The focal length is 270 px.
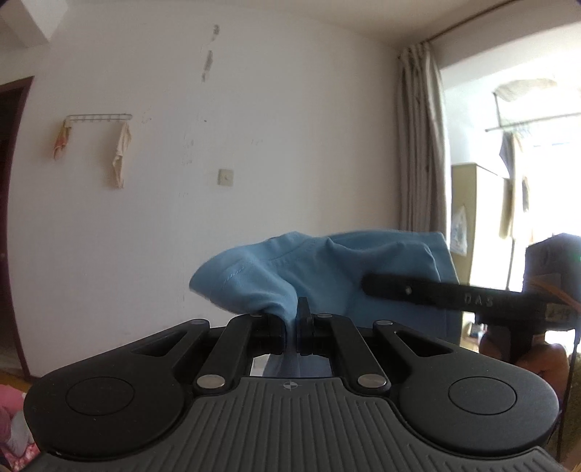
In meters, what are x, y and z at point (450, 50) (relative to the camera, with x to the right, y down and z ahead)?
(0.878, -1.066, 1.026)

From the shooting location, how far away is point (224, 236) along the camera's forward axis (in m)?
1.222

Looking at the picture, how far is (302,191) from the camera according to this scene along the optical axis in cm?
129.5

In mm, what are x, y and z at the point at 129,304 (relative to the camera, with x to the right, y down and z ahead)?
(-792, 303, 1105)

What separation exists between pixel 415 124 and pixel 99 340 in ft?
6.659

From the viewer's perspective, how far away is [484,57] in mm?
876

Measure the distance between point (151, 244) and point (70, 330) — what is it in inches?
27.78

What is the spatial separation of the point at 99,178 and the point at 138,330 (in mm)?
757

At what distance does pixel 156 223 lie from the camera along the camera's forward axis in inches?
44.14

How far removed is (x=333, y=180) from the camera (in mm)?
1334

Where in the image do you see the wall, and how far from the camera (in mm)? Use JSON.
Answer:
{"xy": [254, 163], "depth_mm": 1221}

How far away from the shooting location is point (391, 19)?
3.597 feet

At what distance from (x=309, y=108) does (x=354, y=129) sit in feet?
0.890

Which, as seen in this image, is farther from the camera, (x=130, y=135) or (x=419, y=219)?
(x=419, y=219)

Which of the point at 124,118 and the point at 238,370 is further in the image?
the point at 124,118

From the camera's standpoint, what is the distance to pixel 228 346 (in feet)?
0.257

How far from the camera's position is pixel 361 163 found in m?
1.367

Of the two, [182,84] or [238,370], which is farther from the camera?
[182,84]
